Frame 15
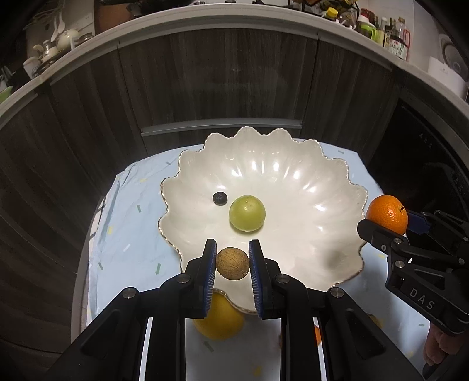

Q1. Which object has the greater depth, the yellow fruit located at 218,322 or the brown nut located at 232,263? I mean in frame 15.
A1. the yellow fruit

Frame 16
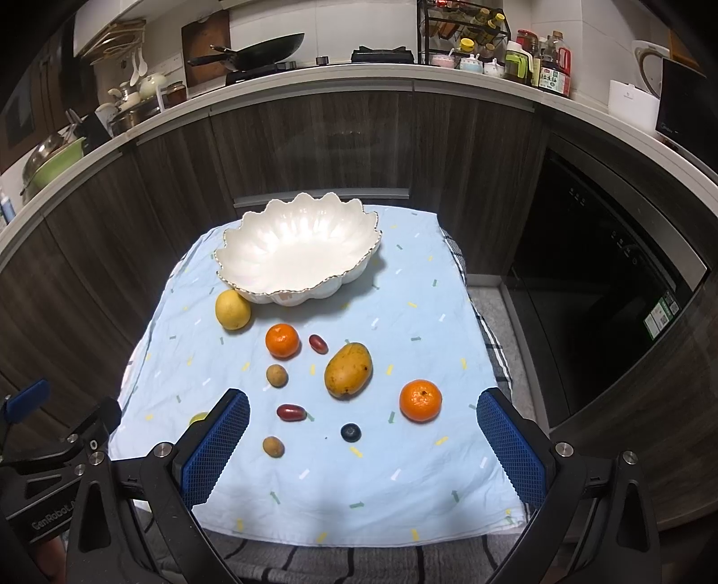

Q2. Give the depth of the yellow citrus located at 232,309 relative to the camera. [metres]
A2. 0.361 m

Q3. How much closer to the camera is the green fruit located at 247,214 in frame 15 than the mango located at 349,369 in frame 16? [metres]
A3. 0.085 m

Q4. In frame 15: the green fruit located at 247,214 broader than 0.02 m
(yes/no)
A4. yes

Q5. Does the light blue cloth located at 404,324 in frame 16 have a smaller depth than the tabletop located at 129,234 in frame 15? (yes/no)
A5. no

